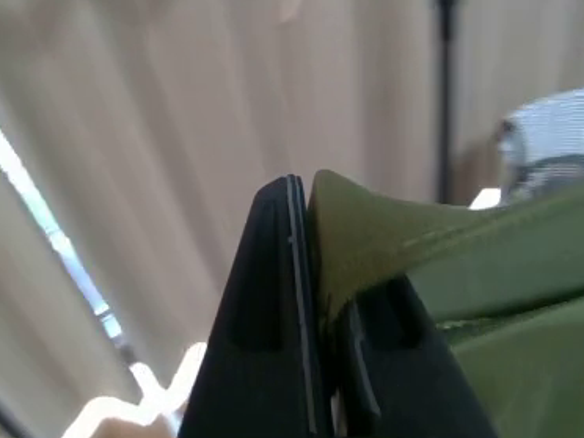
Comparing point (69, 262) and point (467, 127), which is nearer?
point (69, 262)

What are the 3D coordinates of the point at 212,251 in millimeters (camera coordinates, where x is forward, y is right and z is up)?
(1009, -159, -62)

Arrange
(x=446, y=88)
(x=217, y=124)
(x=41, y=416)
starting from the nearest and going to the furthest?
1. (x=446, y=88)
2. (x=217, y=124)
3. (x=41, y=416)

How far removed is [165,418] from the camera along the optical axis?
1.128m

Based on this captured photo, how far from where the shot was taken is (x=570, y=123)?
41.63 inches

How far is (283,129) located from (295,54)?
0.455 feet

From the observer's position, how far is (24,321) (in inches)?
36.98

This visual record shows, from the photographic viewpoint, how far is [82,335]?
98.0 cm

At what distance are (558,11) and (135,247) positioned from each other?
1.025 m

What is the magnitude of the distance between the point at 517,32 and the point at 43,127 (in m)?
0.961

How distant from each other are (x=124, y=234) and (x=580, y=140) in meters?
0.926

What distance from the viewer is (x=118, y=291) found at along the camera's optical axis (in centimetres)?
95.9

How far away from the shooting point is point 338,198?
0.114 m

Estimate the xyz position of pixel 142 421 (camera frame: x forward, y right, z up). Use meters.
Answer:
(1.125, -0.333, -0.446)

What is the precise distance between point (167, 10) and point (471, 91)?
70.0 cm

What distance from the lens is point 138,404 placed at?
1.144m

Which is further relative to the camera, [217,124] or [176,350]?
[176,350]

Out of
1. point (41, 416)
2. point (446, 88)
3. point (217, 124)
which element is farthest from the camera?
point (41, 416)

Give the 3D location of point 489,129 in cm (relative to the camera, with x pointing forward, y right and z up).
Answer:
(124.4, 46.2, 21.4)

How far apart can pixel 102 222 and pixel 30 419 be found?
1.526ft

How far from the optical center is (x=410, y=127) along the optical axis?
109.7 cm

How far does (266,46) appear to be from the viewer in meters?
0.847

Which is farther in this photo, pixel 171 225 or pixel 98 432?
pixel 98 432
